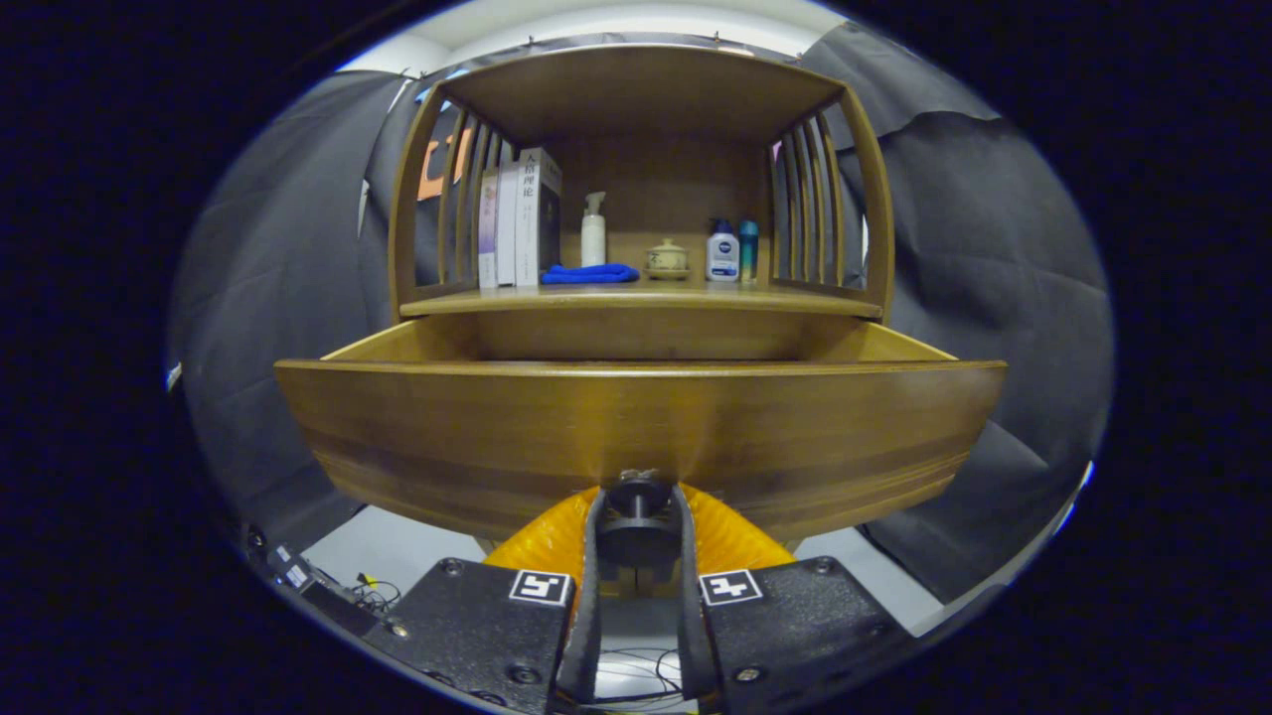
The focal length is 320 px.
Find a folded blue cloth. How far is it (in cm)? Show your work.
Location: (587, 273)
Endpoints: (542, 275), (638, 273)
Apparent span = sqrt((638 - 542)^2 + (275 - 273)^2) = 96 px
Actual span: about 14.8 cm
Distance from the camera = focal length * actual span / apparent span = 320 * 14.8 / 96 = 49.3 cm
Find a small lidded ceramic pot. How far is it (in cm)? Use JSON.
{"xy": [667, 258], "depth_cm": 51.4}
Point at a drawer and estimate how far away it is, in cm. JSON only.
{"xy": [417, 343], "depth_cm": 28.0}
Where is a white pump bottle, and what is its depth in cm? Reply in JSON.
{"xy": [593, 230], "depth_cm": 52.5}
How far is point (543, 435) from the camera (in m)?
0.130
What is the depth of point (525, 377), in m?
0.123
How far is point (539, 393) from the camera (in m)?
0.125
